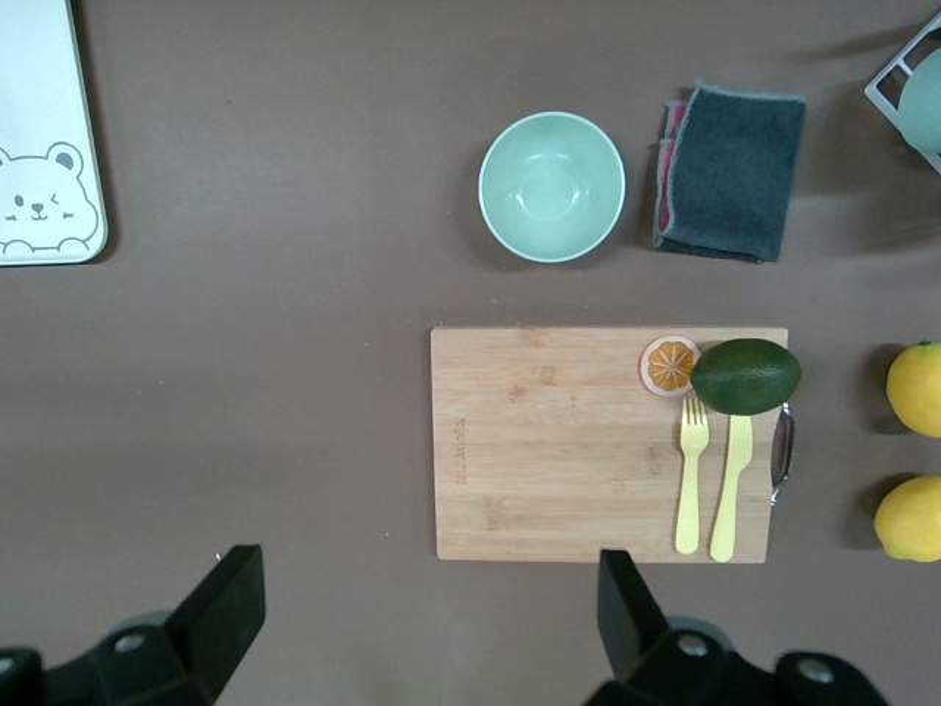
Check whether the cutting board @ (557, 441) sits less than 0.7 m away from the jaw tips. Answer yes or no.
Yes

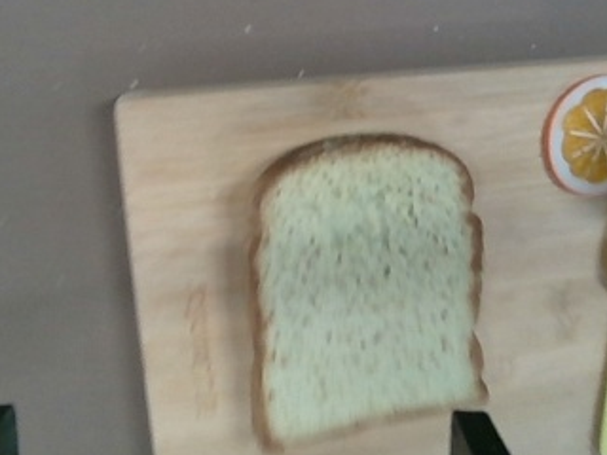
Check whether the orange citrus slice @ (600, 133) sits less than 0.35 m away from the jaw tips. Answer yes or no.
Yes

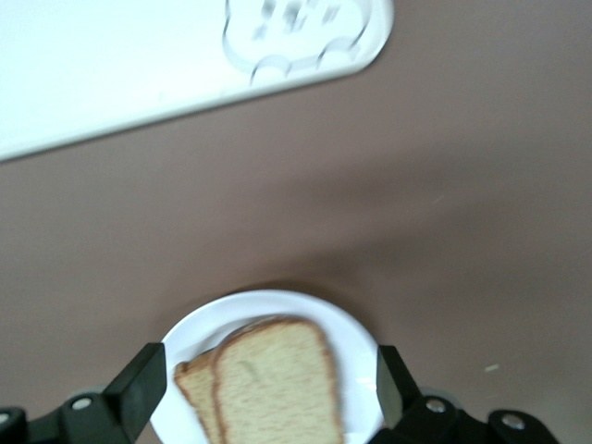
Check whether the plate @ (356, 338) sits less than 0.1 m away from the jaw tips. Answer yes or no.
No

